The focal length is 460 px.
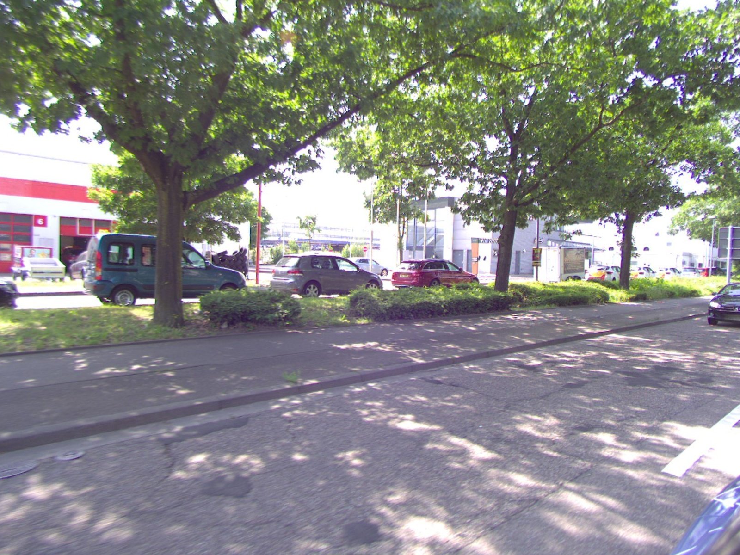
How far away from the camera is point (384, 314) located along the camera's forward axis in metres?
10.8

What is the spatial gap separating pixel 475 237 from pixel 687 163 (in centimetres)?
1799

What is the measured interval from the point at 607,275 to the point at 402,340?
25872mm

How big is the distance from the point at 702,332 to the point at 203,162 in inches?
507

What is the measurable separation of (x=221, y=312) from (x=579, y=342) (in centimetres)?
746

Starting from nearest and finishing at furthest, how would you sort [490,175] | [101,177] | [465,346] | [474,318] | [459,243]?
[465,346] < [474,318] < [490,175] < [101,177] < [459,243]

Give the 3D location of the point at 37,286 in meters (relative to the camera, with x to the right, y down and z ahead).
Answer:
(-12.25, 0.34, 16.64)

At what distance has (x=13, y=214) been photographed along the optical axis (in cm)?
2729

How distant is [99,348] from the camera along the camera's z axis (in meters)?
6.66

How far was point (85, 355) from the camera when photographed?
20.5 feet

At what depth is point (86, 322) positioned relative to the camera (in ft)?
26.8

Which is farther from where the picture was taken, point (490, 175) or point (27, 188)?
point (27, 188)

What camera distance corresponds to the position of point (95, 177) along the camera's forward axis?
60.1ft

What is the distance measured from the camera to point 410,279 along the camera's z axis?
1844cm

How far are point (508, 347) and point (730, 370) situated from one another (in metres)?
3.40

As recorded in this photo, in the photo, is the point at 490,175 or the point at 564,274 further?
the point at 564,274

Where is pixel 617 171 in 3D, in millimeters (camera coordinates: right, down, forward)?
(8654, -3569, 16250)

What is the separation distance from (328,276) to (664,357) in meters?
9.18

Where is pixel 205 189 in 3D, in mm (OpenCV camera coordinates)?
(-3296, -1694, 9082)

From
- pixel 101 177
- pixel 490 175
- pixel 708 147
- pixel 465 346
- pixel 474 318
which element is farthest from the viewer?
pixel 708 147

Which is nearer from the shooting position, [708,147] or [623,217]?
[708,147]

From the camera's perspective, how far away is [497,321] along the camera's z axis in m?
11.9

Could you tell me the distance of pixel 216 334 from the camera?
819cm
